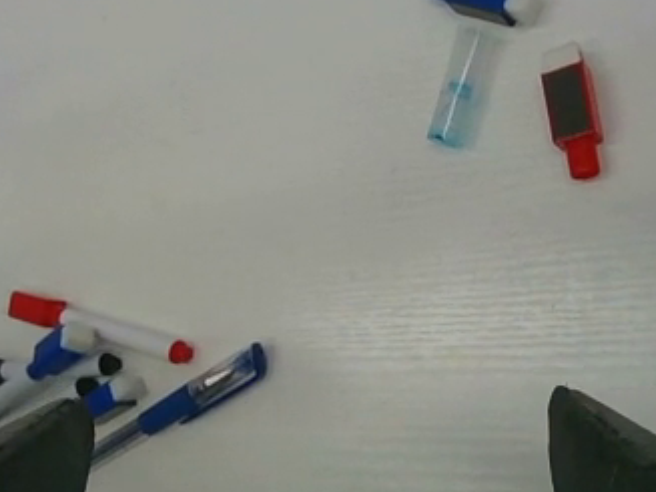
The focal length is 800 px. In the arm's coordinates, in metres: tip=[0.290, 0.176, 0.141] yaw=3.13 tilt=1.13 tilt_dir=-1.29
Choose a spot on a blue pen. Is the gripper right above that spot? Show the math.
Blue pen: pixel (241, 370)
Where the gripper would land: (526, 425)
Gap right in the picture ≈ -0.106 m
Gap up in the picture ≈ 0.023 m
Picture right, in the arm's axes = (cos(yaw), sin(yaw)) = (cos(3.13), sin(3.13)) = (-1.000, 0.012)
Picture up, in the arm's axes = (-sin(yaw), cos(yaw)) = (-0.012, -1.000)
Move = gap right * picture right + gap up * picture up = -0.106 * (-1.000, 0.012) + 0.023 * (-0.012, -1.000) = (0.106, -0.024) m
Goal = tip + move = (0.290, 0.176) + (0.106, -0.024) = (0.396, 0.152) m
Distance to move = sqrt(0.106^2 + (-0.024)^2) = 0.109 m
Lined up (within 0.02 m)? 0.109 >= 0.02, so no
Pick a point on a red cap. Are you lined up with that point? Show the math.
Red cap: pixel (35, 310)
Where the gripper would land: (526, 425)
Gap right in the picture ≈ -0.218 m
Gap up in the picture ≈ 0.055 m
Picture right, in the arm's axes = (cos(yaw), sin(yaw)) = (cos(3.13), sin(3.13)) = (-1.000, 0.012)
Picture up, in the arm's axes = (-sin(yaw), cos(yaw)) = (-0.012, -1.000)
Move = gap right * picture right + gap up * picture up = -0.218 * (-1.000, 0.012) + 0.055 * (-0.012, -1.000) = (0.217, -0.058) m
Goal = tip + move = (0.290, 0.176) + (0.217, -0.058) = (0.507, 0.118) m
Distance to move = sqrt(0.217^2 + (-0.058)^2) = 0.225 m
Lined up (within 0.02 m)? 0.225 >= 0.02, so no
